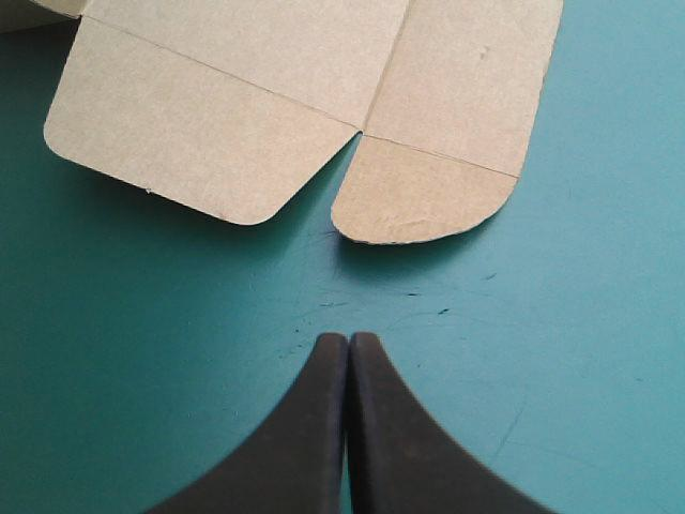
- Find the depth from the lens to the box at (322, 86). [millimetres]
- 332 mm
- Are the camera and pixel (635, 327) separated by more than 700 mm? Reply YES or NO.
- NO
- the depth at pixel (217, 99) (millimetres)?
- 311 mm
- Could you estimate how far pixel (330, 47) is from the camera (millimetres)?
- 344 mm
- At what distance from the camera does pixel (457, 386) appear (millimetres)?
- 270 mm
